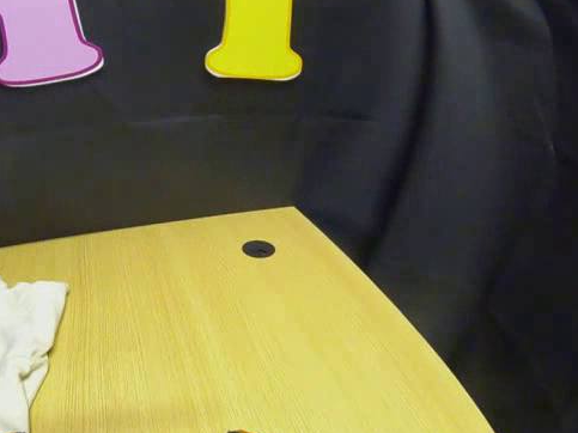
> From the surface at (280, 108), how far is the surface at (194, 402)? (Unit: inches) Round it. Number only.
22
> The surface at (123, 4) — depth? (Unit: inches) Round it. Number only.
18
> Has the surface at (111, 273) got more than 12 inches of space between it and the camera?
yes
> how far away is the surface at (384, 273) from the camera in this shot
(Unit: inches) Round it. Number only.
33
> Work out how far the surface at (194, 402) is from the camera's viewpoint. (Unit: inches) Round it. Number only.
13
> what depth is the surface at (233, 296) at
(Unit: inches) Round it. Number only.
20
